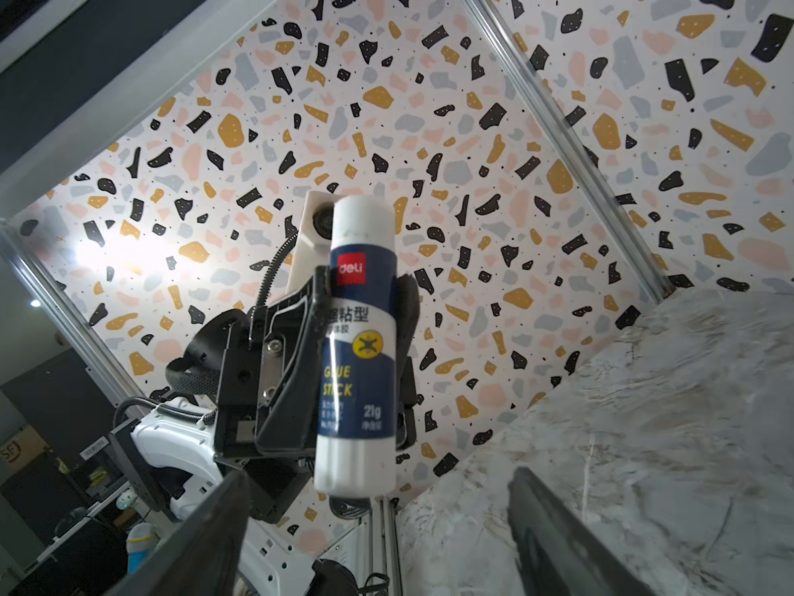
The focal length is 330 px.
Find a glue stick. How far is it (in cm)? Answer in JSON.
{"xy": [355, 456], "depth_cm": 9.6}
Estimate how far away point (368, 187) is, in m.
0.728
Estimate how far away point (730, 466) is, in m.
0.364
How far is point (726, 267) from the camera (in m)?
0.577
